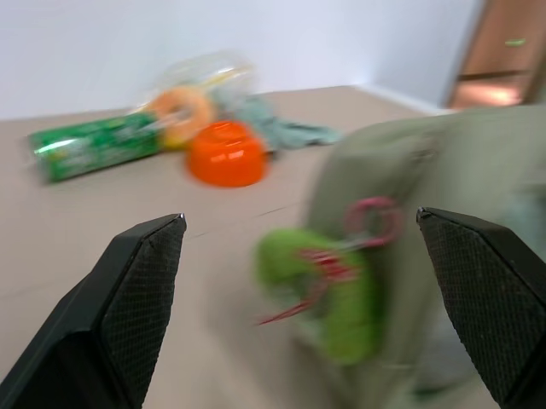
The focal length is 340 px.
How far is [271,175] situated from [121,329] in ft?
1.228

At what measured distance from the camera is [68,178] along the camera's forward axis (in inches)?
14.95

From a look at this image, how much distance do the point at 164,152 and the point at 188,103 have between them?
0.074 metres

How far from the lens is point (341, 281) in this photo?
0.435 ft

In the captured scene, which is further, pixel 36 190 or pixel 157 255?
pixel 36 190

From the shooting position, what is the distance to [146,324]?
7.2cm

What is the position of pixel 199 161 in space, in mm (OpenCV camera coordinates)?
(-88, -52, 397)

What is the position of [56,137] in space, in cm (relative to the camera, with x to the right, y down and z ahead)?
(-23.2, -7.3, 35.4)

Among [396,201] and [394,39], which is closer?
[396,201]

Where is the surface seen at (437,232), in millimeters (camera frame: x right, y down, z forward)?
(46, 8, 94)

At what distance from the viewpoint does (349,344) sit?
139 millimetres

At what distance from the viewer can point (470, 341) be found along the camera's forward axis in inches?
3.00

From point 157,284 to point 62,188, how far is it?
1.153 ft

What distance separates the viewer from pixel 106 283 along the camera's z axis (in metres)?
0.064

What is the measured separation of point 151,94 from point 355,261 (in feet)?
1.379

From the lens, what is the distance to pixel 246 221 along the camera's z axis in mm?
348

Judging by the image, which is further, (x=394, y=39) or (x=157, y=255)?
(x=394, y=39)

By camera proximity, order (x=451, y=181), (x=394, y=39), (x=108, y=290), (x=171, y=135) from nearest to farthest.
(x=108, y=290) → (x=451, y=181) → (x=171, y=135) → (x=394, y=39)

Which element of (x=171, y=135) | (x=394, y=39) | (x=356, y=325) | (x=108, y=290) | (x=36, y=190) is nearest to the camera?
(x=108, y=290)

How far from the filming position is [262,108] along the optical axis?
1.742 ft

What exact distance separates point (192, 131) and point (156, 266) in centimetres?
38.0

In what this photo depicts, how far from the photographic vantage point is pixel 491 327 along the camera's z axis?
2.75 inches

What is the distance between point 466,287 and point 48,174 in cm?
40.3
